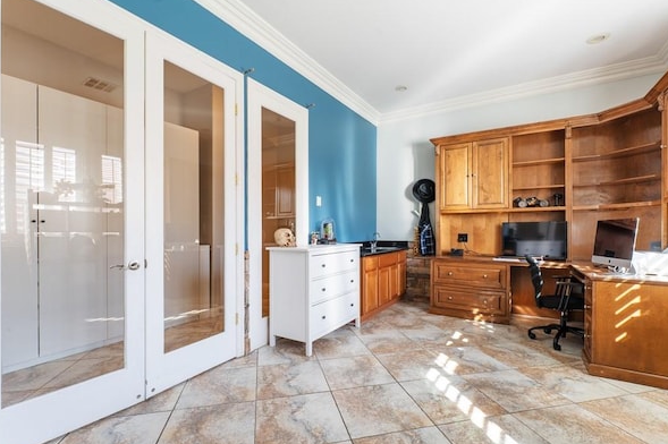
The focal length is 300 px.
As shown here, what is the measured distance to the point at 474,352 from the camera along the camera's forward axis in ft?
8.91

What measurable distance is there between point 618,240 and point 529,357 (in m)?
1.37

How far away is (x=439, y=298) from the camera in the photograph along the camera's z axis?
395cm

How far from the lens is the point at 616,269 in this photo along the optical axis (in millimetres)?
2677

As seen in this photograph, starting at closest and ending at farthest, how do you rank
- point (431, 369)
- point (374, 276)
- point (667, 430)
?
1. point (667, 430)
2. point (431, 369)
3. point (374, 276)

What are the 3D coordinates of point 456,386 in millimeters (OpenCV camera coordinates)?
(868, 1169, 2123)

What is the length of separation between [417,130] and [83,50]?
4173mm

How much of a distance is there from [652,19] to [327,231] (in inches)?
147

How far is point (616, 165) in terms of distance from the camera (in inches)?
140

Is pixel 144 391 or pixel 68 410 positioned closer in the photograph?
pixel 68 410

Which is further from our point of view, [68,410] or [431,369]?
[431,369]

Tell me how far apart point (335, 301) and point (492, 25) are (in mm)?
3048

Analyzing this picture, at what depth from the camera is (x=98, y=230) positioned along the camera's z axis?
2228mm

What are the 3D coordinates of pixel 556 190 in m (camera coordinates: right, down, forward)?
(2.86, -0.40, 3.88)

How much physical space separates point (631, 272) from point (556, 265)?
34.4 inches

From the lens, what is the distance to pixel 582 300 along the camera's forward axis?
2990mm

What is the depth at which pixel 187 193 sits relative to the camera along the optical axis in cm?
237

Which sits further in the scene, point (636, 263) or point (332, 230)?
point (332, 230)

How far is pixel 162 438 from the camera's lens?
5.29 ft

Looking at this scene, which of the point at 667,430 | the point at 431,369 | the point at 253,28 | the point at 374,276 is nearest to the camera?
the point at 667,430

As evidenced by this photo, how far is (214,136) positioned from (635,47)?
14.4 feet

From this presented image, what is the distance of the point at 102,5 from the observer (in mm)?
1826

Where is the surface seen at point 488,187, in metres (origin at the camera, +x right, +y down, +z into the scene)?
(2.03, -0.45, 3.98)
